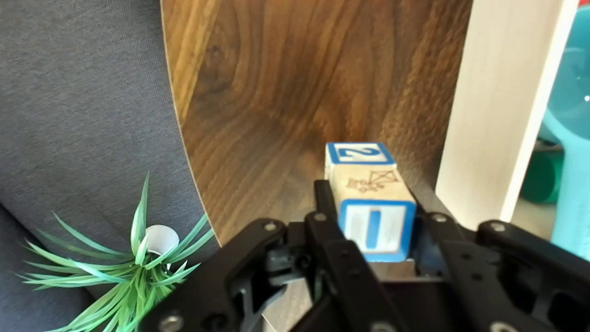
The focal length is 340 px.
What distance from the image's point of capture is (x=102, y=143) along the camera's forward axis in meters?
0.829

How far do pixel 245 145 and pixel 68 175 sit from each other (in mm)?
865

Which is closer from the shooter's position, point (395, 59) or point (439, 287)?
point (439, 287)

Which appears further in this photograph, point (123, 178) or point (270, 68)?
point (123, 178)

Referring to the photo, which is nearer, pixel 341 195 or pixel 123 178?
pixel 341 195

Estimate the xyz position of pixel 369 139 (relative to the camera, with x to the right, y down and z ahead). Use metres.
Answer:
(0.041, -0.016, 0.193)

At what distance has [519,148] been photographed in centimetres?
13.3

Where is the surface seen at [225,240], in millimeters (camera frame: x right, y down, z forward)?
(-46, 47, 217)

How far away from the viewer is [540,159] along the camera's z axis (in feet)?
0.597

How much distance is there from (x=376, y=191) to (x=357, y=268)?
0.170 feet

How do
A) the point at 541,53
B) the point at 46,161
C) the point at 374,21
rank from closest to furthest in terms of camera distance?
the point at 541,53, the point at 374,21, the point at 46,161

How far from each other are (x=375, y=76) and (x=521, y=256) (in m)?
0.109

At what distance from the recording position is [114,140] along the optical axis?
0.828m

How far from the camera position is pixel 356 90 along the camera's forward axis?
18.1 centimetres

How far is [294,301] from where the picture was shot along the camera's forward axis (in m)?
0.242

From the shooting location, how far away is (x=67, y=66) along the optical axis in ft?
2.475

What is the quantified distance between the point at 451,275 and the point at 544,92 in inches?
3.24

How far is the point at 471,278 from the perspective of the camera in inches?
3.45

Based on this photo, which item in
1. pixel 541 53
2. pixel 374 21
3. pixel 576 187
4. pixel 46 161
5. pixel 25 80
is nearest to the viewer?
pixel 541 53

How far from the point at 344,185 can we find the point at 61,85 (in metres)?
0.859

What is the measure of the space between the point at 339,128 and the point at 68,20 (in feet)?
2.596

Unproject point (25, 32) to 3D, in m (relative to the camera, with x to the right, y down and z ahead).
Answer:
(-0.578, -0.288, 0.721)

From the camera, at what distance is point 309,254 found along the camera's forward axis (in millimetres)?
119
